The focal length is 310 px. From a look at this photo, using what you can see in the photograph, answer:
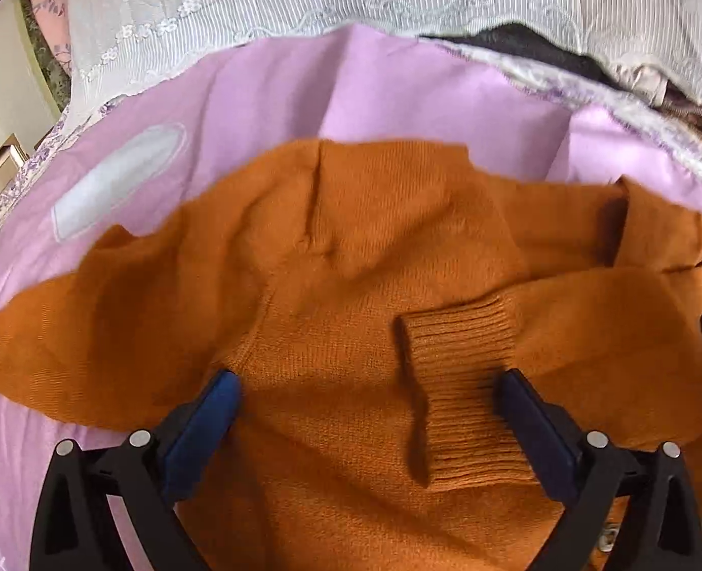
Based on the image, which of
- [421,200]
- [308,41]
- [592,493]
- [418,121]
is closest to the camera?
[592,493]

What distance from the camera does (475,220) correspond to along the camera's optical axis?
12.3 centimetres

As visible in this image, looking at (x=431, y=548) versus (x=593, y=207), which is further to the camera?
(x=593, y=207)

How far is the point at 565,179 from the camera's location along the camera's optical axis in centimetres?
14.7

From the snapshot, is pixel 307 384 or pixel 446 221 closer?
pixel 307 384

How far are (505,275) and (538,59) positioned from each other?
42.3 cm

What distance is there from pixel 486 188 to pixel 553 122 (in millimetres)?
142

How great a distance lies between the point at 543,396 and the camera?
0.091 meters

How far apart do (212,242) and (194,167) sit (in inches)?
3.30

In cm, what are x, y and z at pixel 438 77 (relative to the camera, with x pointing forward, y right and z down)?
(22.0, 7.4, -18.2)

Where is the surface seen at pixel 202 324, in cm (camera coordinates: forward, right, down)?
(11.3, -5.9, 1.5)

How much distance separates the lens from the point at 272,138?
195mm

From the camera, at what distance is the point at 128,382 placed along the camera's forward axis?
102mm

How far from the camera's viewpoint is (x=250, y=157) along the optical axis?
0.185 metres

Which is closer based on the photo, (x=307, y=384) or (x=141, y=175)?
(x=307, y=384)

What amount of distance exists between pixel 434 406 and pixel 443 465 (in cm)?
2.0

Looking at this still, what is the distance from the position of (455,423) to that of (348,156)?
0.122 m

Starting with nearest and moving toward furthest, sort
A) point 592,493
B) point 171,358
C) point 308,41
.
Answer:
point 592,493 < point 171,358 < point 308,41

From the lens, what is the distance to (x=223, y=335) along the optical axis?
10.9 cm

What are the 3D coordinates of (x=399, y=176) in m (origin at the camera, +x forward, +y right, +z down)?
(0.135, 0.022, -0.050)

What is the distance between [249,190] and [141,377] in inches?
3.81

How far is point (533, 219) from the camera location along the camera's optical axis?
0.418 feet

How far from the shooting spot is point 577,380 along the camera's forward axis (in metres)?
0.090
